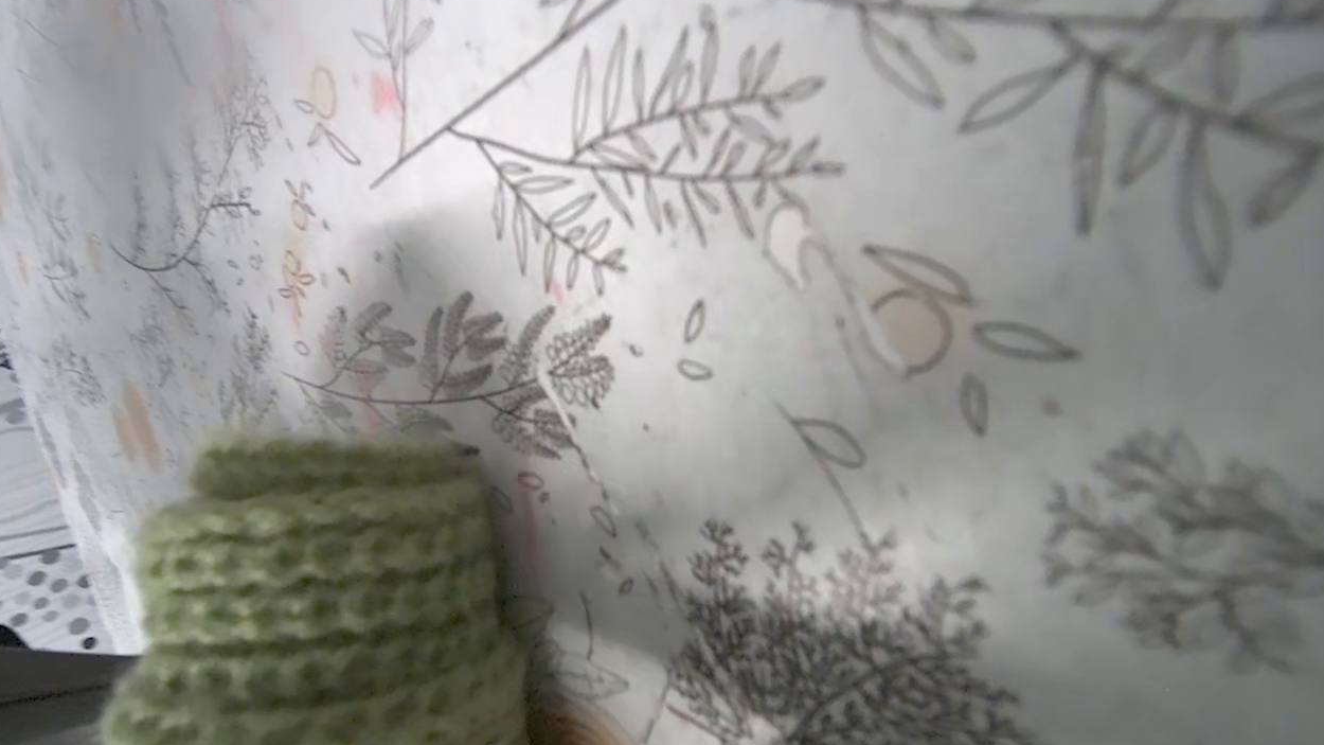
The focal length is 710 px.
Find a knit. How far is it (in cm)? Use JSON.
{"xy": [334, 667], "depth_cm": 9.8}
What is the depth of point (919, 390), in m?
0.067
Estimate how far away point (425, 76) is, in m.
0.105
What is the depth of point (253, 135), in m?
0.149
